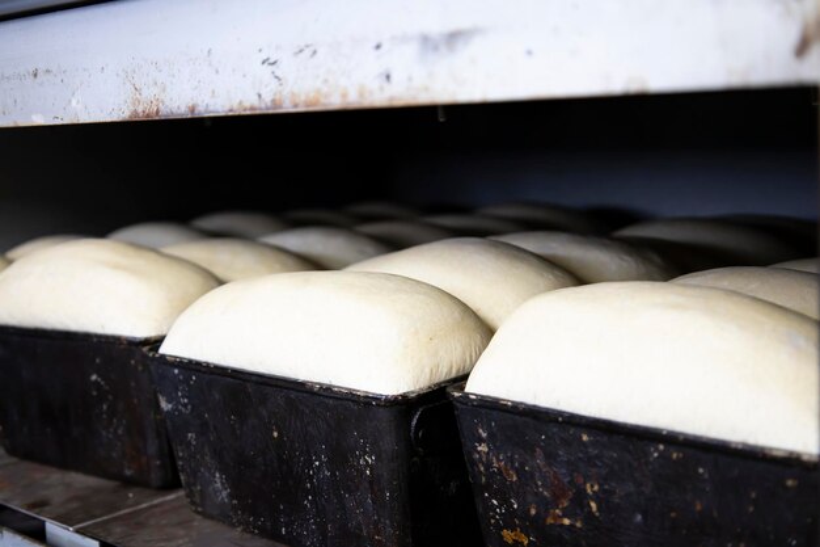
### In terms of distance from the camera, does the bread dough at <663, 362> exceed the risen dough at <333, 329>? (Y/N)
N

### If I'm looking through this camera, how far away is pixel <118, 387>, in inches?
Around 42.6 in.

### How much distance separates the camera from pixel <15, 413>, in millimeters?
Roughly 1182 mm from the viewpoint.

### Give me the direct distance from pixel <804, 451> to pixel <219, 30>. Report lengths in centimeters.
approx 40.5 cm

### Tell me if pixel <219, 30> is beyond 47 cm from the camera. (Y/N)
Y

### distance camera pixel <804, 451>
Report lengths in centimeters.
I'd estimate 73.7 cm.

